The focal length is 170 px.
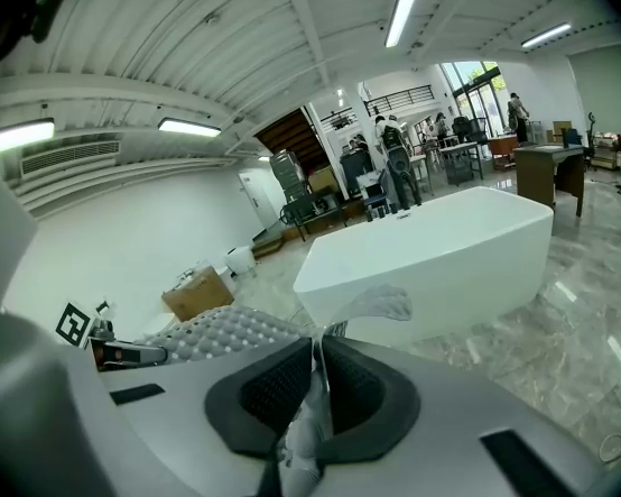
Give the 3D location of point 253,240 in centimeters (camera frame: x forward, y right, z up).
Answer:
(449.3, -154.5, 21.6)

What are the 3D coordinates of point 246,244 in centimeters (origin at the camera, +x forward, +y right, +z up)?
(413.4, -163.0, 11.5)

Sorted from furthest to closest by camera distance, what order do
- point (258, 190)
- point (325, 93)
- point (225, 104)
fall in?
point (258, 190) > point (325, 93) > point (225, 104)

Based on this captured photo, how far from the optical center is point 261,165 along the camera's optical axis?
5.35 metres

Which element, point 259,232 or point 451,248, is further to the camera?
point 259,232

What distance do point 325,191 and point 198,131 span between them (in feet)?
7.72

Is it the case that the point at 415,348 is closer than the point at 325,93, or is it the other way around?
the point at 415,348

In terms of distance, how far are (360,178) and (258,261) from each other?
271.1 cm

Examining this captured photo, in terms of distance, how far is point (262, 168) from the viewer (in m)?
5.38

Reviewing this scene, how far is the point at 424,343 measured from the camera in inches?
30.44

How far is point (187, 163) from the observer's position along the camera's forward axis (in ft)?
8.55

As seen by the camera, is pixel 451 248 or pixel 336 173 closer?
pixel 451 248

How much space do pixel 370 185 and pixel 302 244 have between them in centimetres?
173.3

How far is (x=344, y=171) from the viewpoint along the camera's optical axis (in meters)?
3.46

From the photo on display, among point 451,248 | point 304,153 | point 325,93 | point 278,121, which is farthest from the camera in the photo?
point 304,153

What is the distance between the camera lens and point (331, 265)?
36.03 inches

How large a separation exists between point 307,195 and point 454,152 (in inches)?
123.53

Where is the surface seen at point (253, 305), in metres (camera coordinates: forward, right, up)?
(2.024, -0.721, -0.722)

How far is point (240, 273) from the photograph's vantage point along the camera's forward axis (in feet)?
11.14

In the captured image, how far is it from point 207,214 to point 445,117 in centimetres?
651.8

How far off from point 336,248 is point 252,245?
3.64m

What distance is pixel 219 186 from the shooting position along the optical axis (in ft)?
12.35

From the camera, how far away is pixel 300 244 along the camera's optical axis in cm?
346.7
